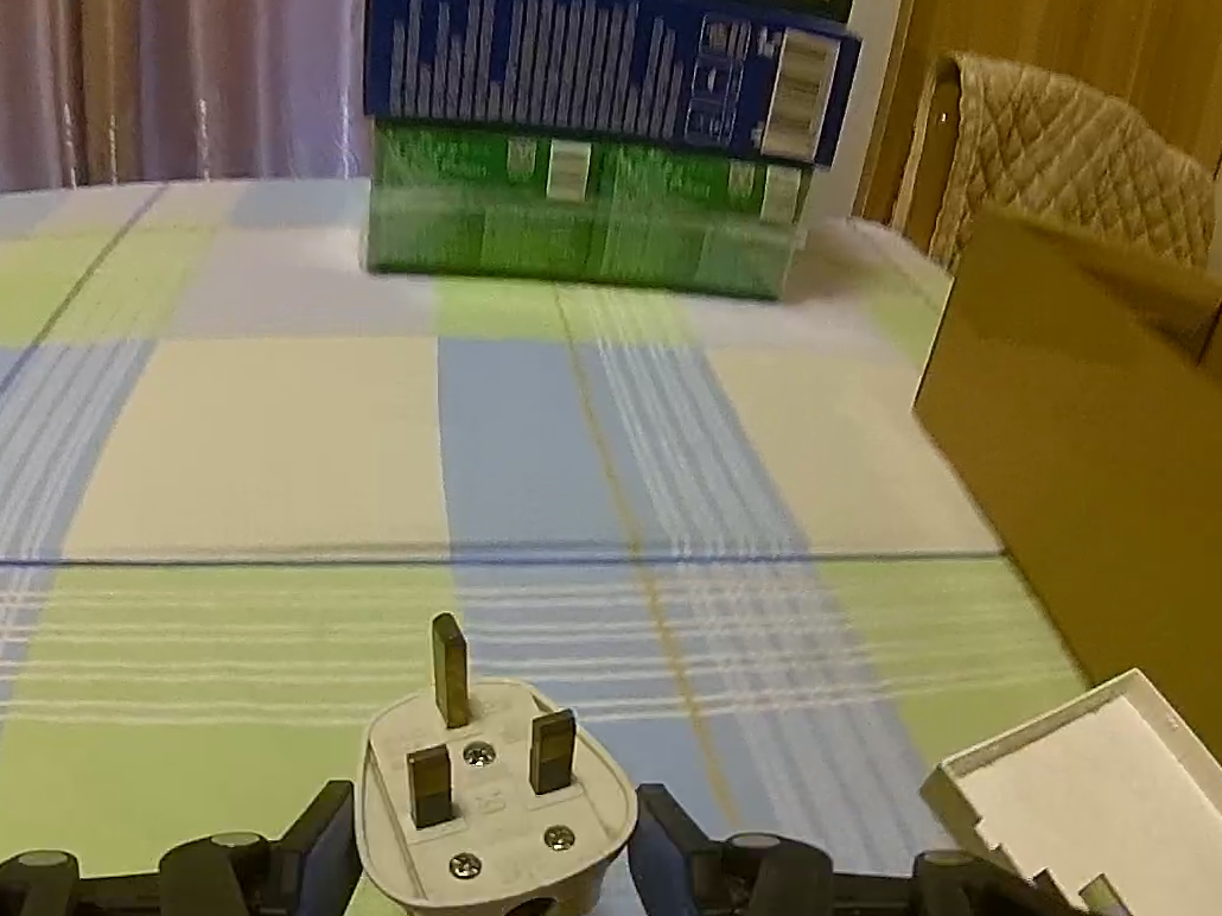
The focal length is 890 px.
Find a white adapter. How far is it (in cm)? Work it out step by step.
Location: (491, 809)
Edge pixels: (370, 724), (594, 901)
Size in the image = √((594 − 370)² + (901 − 724)²) = 285 px
Physical size ≈ 5.0 cm
Depth = focal length × physical size ÷ size in the image = 890 × 5.0 ÷ 285 = 15.6 cm
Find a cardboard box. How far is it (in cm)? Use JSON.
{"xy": [1209, 510], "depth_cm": 23.0}
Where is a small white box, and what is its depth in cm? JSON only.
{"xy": [1103, 794], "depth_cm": 16.0}
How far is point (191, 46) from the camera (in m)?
1.17
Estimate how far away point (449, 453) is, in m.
0.37
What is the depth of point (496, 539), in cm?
33.3
